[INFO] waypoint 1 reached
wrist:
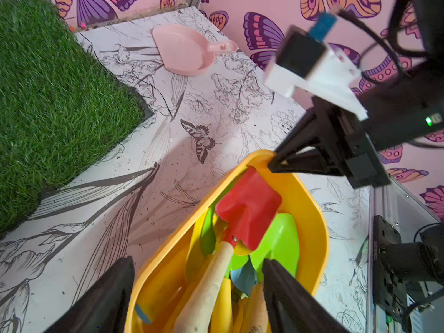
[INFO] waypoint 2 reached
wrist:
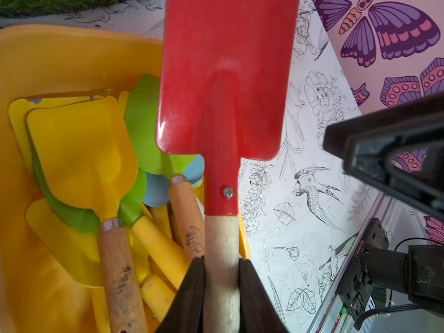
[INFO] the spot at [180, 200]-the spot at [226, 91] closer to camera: the spot at [226, 91]
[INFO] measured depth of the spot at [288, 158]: 12.5 inches
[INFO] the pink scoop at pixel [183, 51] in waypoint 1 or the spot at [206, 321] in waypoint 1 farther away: the pink scoop at pixel [183, 51] in waypoint 1
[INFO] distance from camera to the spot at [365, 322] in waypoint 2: 13.8 inches
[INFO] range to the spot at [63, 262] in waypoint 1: 7.1 inches
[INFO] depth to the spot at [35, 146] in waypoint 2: 5.7 inches
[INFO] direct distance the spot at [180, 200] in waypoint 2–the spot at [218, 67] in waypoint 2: 4.1 inches
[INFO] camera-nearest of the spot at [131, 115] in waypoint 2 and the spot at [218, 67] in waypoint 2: the spot at [218, 67] in waypoint 2
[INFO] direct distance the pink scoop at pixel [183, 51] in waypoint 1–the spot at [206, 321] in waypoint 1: 18.3 inches
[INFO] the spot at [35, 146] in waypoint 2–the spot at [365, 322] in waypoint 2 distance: 21.2 inches
